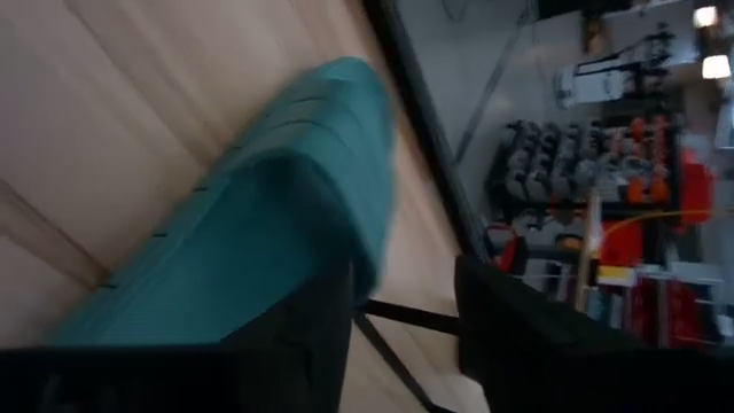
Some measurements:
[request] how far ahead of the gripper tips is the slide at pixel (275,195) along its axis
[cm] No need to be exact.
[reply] 7 cm
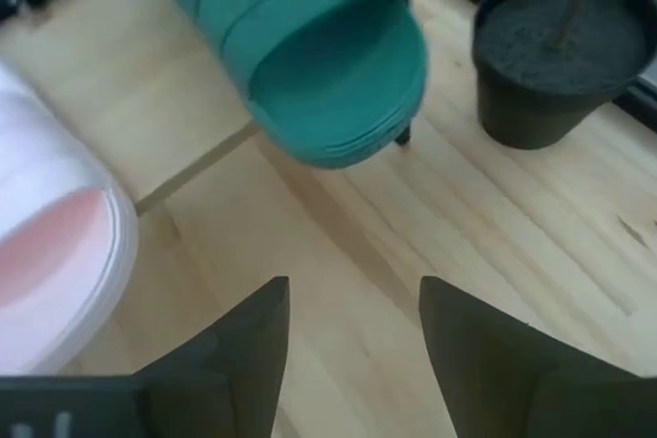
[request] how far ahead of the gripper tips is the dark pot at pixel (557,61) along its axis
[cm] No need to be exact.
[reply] 21 cm
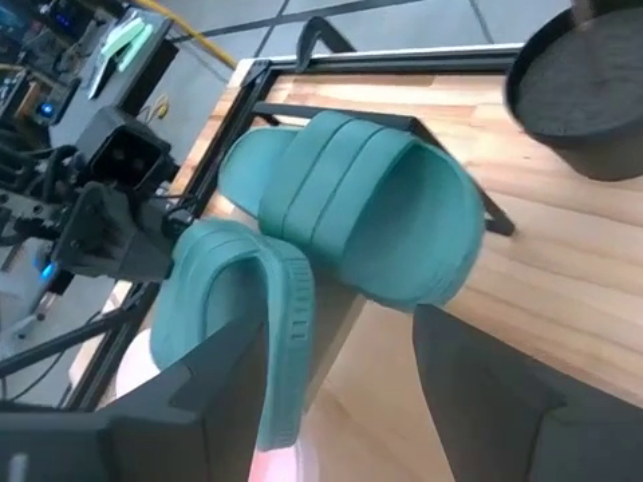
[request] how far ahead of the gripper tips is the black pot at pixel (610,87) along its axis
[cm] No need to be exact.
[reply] 22 cm
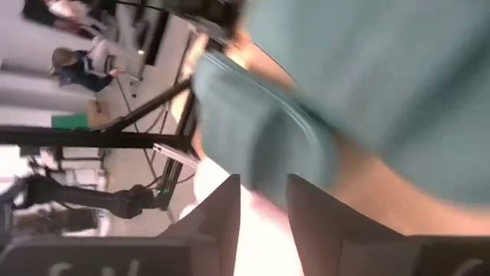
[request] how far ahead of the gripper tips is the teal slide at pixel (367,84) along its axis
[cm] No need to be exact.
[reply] 11 cm
